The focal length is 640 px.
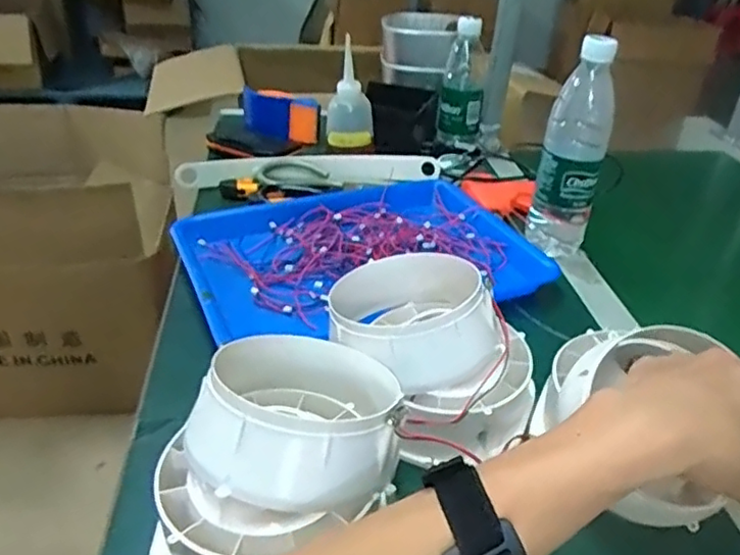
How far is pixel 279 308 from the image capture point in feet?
1.96

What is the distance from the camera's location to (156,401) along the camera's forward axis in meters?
0.50

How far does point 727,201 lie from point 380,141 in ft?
2.04

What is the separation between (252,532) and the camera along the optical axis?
34.7cm

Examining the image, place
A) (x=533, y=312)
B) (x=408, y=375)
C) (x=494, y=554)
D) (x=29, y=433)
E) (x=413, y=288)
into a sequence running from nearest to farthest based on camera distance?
(x=494, y=554)
(x=408, y=375)
(x=413, y=288)
(x=533, y=312)
(x=29, y=433)

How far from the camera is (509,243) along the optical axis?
68.4 centimetres

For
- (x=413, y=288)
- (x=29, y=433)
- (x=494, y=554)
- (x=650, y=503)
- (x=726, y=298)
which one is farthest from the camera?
(x=29, y=433)

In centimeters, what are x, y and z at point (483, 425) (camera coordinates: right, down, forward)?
(7.5, 9.9, 42.2)

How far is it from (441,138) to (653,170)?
420 mm

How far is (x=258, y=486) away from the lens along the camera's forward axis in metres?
0.34

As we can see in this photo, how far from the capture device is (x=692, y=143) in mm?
1070

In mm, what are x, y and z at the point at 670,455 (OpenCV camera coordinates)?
(136, 80, 281)

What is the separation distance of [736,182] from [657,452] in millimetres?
936

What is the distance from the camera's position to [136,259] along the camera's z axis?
134.4cm

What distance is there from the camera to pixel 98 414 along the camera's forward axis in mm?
1515

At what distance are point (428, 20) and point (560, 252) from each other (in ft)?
1.70

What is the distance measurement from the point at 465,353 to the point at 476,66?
1.866ft

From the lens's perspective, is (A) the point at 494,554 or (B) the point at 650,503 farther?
(B) the point at 650,503

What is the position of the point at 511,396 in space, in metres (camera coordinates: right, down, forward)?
(0.098, 0.082, 0.439)

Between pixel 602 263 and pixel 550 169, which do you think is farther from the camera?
pixel 602 263

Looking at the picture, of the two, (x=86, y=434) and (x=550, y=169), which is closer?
(x=550, y=169)

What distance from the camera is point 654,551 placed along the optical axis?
0.40 meters

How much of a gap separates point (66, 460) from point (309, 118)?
3.170 feet
